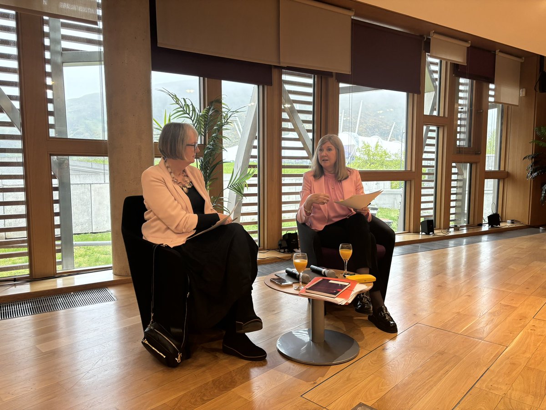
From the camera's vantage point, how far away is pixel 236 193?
4.55 m

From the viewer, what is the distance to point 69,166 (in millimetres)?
3734

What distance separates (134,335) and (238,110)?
283 cm

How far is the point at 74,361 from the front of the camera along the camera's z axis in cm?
218

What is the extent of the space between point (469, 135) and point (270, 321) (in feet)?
18.2

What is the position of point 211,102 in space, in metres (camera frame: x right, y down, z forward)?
(-0.59, -0.98, 3.94)

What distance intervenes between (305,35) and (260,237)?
240 centimetres

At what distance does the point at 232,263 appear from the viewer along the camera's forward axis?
223 cm

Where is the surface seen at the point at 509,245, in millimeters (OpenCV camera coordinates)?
(3223, 555, 5590)

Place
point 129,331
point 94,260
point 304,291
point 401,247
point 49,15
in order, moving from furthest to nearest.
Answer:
point 401,247 > point 94,260 > point 49,15 > point 129,331 > point 304,291

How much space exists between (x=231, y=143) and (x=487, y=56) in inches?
189

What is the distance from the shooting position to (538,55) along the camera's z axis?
718 cm

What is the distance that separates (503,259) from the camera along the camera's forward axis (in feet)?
15.5

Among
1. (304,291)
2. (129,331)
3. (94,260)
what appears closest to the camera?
(304,291)

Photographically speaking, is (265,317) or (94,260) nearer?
(265,317)

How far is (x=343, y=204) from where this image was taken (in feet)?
8.71

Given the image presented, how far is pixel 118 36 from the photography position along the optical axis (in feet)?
11.5

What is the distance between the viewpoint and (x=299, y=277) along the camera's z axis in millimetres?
2266

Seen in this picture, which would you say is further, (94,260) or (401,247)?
(401,247)

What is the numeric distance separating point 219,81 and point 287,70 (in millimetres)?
919

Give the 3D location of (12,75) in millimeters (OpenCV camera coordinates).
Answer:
(-2177, -1084, 3432)

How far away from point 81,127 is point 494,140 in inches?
275

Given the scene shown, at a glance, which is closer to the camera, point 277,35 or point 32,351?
point 32,351
